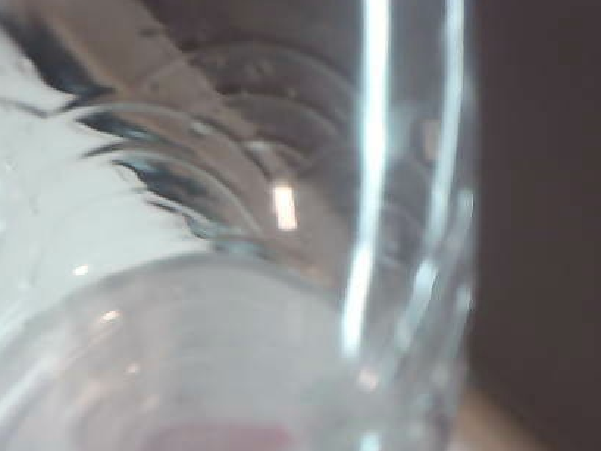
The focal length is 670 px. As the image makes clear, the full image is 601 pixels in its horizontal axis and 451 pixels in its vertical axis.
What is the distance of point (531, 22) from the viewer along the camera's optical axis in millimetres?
511

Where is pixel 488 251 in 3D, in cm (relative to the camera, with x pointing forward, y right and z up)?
(57.1, 16.0, -2.3)

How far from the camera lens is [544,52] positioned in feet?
1.687

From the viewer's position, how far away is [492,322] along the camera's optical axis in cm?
59.0

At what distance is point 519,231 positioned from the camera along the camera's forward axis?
0.558m

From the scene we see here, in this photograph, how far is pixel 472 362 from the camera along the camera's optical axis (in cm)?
61.1

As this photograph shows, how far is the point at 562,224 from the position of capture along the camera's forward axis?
54.6 cm

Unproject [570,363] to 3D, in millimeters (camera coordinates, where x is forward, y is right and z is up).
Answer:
(579, 233, -120)

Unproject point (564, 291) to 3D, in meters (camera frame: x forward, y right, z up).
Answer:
(0.562, 0.220, -0.055)

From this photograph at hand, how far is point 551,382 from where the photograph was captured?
59.1 centimetres

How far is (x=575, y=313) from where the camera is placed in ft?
1.850

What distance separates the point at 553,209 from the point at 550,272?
5.5cm

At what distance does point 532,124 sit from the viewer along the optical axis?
53.0 cm
